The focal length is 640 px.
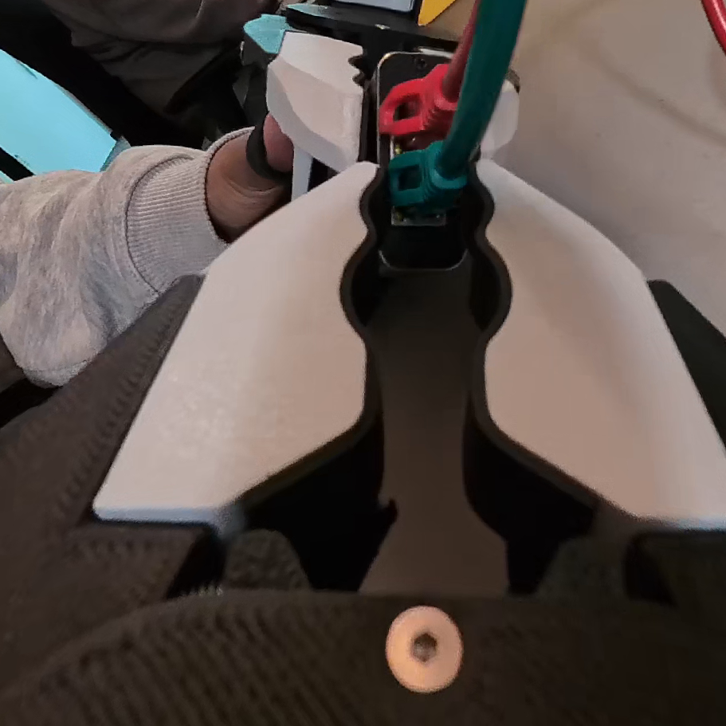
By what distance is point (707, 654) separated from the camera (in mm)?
55

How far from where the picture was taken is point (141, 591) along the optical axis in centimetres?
6.6

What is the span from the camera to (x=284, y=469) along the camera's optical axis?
0.074m

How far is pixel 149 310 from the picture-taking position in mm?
94

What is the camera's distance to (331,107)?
0.493ft

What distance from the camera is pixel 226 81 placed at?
102.4 cm

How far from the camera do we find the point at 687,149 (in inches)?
8.60

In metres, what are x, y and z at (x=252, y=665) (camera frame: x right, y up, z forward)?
(-0.008, -0.021, 0.058)

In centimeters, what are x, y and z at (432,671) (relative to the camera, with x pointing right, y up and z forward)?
(0.6, -2.4, 6.2)

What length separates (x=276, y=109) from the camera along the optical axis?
6.63 inches

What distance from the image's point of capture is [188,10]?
3.066 ft
